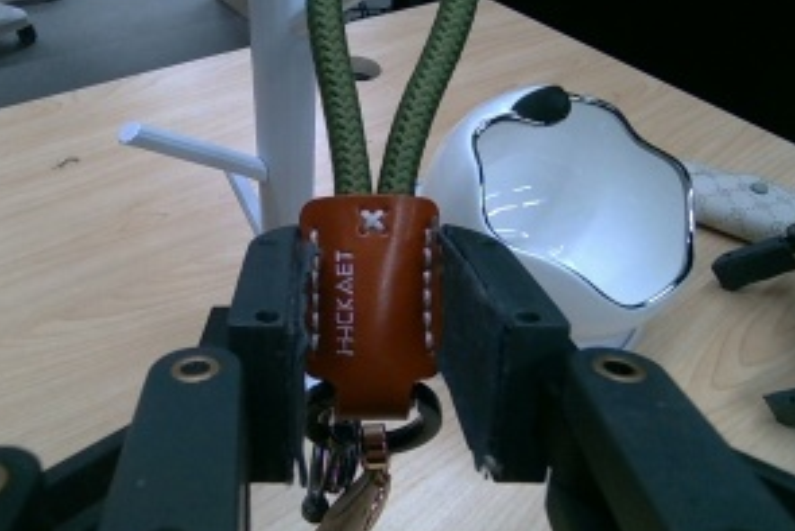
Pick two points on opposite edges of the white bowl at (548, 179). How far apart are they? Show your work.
Real size ~ 12.3 cm
Edges: (474, 112), (670, 292)
Size in the image = sqrt((670 - 474)**2 + (292 - 112)**2) = 266 px
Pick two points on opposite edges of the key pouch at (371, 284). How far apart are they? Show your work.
Real size ~ 3.5 cm
Edges: (368, 194), (377, 415)
Size in the image = sqrt((377 - 368)**2 + (415 - 194)**2) = 221 px
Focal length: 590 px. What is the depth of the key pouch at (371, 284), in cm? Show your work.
Depth = focal length * real size / size in the image = 590 * 3.5 / 221 = 9.3 cm
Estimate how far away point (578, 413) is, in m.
0.07
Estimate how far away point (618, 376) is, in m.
0.07
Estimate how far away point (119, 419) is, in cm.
27.8
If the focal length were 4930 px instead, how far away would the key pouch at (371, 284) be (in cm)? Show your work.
Depth = focal length * real size / size in the image = 4930 * 3.5 / 221 = 78.1 cm
